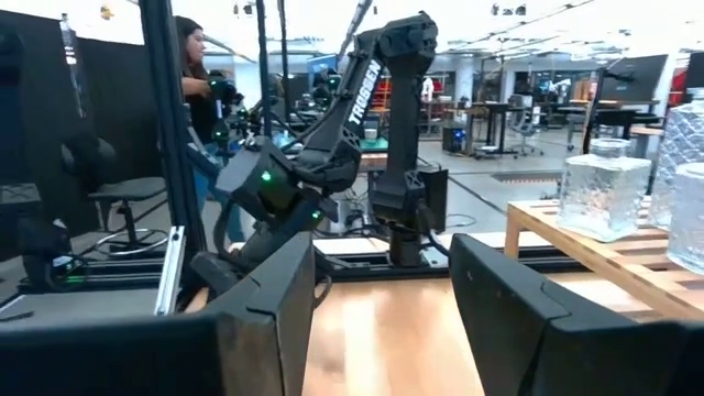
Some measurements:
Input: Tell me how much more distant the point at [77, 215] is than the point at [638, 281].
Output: 2.52 m
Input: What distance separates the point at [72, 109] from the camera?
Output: 2.77 m
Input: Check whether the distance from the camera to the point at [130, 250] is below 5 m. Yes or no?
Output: yes
